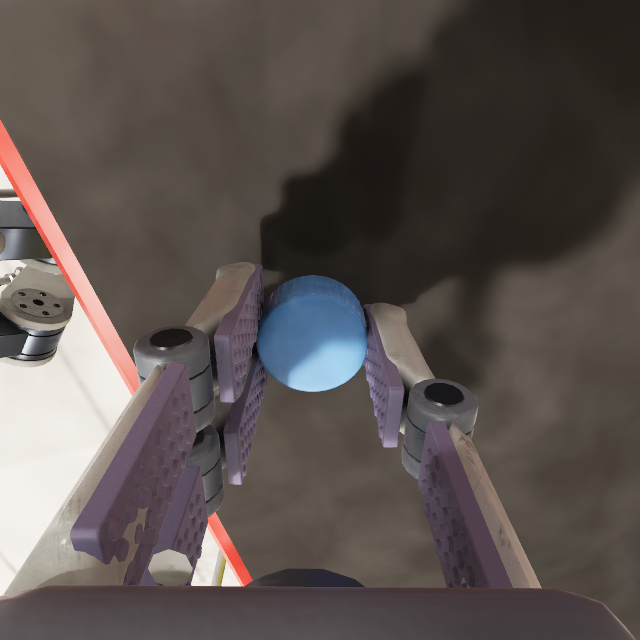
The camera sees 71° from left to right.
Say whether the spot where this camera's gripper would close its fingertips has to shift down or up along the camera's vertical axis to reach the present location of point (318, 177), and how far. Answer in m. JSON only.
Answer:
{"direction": "up", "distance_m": 0.059}

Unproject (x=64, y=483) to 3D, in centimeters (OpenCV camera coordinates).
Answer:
(-76.4, 48.9, 133.4)

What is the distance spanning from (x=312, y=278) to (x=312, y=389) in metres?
0.035

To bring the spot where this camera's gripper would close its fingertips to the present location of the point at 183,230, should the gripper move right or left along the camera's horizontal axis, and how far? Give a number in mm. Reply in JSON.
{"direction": "left", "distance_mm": 47}

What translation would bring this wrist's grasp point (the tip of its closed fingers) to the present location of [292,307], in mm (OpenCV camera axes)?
(-6, -14, -4)

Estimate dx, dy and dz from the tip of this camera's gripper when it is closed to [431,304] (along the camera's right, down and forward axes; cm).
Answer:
(4.5, -1.6, 4.0)

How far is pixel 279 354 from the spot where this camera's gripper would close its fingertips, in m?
0.010

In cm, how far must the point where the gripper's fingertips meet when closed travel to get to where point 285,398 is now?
6.5

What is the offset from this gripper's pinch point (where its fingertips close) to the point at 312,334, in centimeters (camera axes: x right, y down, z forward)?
(0.0, -0.6, -0.1)

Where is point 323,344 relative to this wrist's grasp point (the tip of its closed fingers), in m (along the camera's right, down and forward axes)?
(0.003, -0.003, 0.001)

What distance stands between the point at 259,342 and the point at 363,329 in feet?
0.102

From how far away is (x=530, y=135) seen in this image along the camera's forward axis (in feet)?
0.478

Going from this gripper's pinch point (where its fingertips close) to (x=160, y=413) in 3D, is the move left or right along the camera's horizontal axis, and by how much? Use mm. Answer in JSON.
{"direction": "left", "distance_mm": 24}

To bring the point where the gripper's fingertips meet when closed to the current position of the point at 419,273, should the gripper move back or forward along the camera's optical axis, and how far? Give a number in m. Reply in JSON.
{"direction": "forward", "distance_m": 0.034}

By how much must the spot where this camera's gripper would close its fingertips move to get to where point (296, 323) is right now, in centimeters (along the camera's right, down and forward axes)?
(-0.5, -0.9, -0.2)

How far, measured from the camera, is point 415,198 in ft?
0.507

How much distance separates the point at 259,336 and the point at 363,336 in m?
0.031

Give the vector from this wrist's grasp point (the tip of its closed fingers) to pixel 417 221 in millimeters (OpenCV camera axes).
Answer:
(37, -45, 26)

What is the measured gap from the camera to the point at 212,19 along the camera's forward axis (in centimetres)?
13.2

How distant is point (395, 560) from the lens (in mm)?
237
